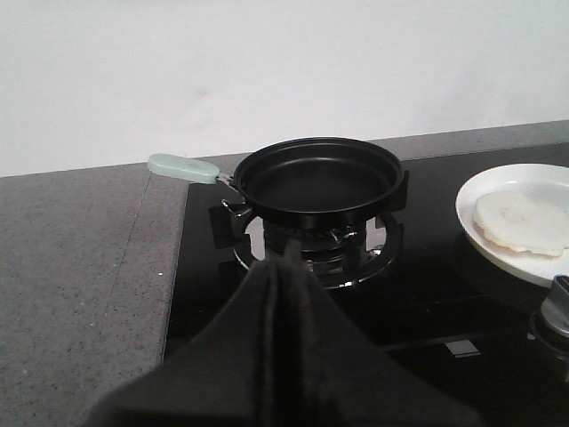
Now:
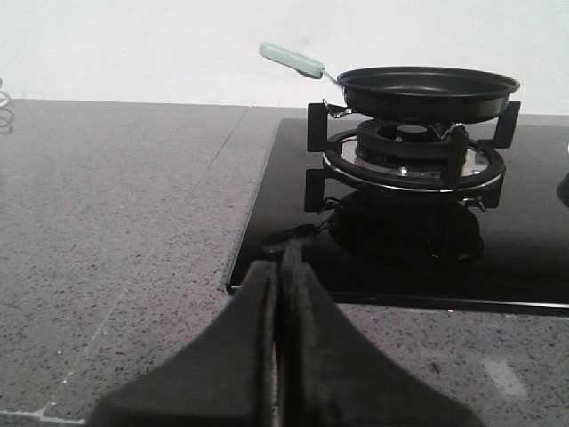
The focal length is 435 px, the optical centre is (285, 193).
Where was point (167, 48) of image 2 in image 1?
[53, 115]
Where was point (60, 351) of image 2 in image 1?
out of view
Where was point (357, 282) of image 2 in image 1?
out of view
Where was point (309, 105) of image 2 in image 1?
[210, 208]
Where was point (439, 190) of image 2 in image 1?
[343, 285]
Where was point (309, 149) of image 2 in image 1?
[218, 247]
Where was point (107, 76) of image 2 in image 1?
out of view
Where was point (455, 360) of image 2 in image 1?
out of view
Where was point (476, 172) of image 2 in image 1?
[376, 251]
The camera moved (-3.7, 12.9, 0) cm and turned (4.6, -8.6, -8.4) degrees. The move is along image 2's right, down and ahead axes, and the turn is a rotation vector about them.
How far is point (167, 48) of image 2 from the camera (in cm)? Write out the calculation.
Same point in image 1: (53, 115)
Lens distortion: small
Without the rotation = (53, 115) rotated by (-4.6, 8.6, 8.4) degrees = (143, 128)
Parallax in y = 128 - 48 = 80 px
Pixels from centre = 128 - 193 = -65 px
Depth = (focal length * move down - pixels from centre * move ahead) / parallax = (435 * 12.9 - (-65) * 0) / 80 = (5611.5 - 0) / 80 = 5611.5 / 80 = 70.1 cm
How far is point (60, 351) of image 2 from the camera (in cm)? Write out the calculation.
Same point in image 1: out of view, so can't triangulate
Depth by eye ~ 21.2 cm
